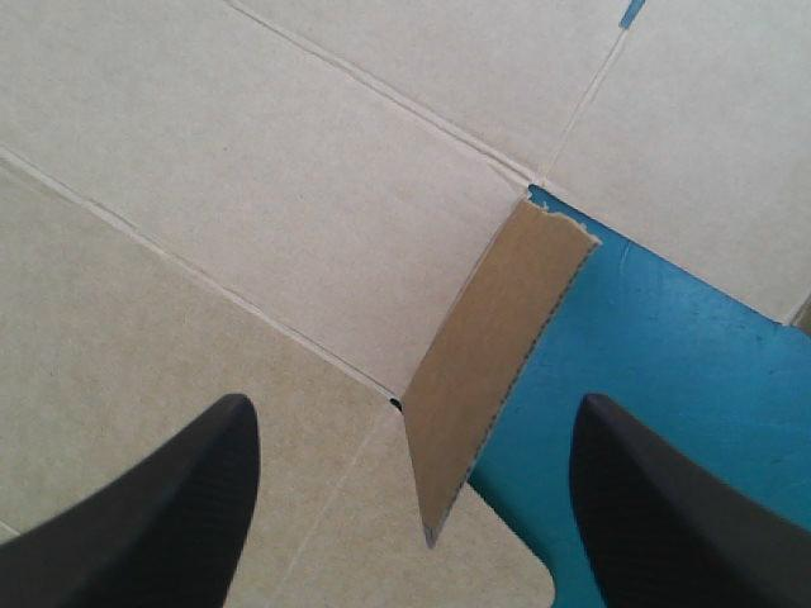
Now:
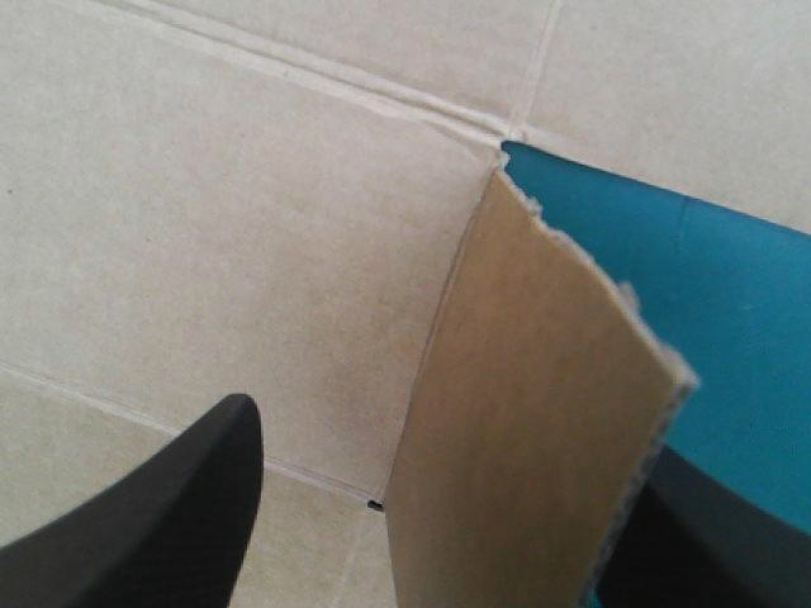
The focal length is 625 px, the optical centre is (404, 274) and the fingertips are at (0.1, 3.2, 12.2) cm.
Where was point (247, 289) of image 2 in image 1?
[353, 240]
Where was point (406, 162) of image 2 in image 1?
[471, 184]
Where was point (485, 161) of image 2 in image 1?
[518, 193]
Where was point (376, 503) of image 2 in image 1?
[396, 400]
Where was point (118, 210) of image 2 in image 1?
[289, 175]
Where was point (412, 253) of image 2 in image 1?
[461, 239]
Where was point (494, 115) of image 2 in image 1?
[528, 169]
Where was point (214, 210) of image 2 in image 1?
[349, 188]
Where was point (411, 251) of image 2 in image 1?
[460, 237]
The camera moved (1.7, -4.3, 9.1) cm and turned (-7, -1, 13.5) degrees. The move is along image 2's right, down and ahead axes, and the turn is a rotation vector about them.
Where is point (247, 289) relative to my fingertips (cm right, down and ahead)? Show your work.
Same point in image 1: (353, 240)
Lens distortion: small
With the camera's turn undone = (353, 240) rotated by (7, 1, -13.5) degrees = (348, 175)
Shift in y = 175 - 289 = -114 px
Pixels from centre = 175 - 274 = -99 px
Depth = (focal length * move down - pixels from centre * move ahead) / shift = (625 * (-4.3) - (-99) * 9.1) / (-114) = (-2687.5 - (-900.9)) / (-114) = -1786.6 / (-114) = 15.7 cm
Right of the camera = (x - centre x) * depth / focal length = (247 - 404) * 15.7 / 625 = -3.9 cm
Down from the camera = (y - centre y) * depth / focal length = (289 - 274) * 15.7 / 625 = 0.4 cm
From the fingertips = (right, down, depth) - fingertips = (-3.9, 0.4, 15.7) - (0.1, 3.2, 12.2) = (-4.0, -2.8, 3.5) cm
Between the fingers? no
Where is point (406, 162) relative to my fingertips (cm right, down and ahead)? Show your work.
Same point in image 1: (471, 184)
Lens distortion: small
With the camera's turn undone = (471, 184) rotated by (7, 1, -13.5) degrees = (451, 90)
Shift in y = 90 - 162 = -72 px
Pixels from centre = 90 - 274 = -184 px
Depth = (focal length * move down - pixels from centre * move ahead) / shift = (625 * (-4.3) - (-184) * 9.1) / (-72) = (-2687.5 - (-1674.4)) / (-72) = -1013.1 / (-72) = 14.1 cm
Right of the camera = (x - centre x) * depth / focal length = (406 - 404) * 14.1 / 625 = 0.0 cm
Down from the camera = (y - centre y) * depth / focal length = (162 - 274) * 14.1 / 625 = -2.5 cm
From the fingertips = (right, down, depth) - fingertips = (0.0, -2.5, 14.1) - (0.1, 3.2, 12.2) = (-0.1, -5.7, 1.9) cm
Between the fingers? no
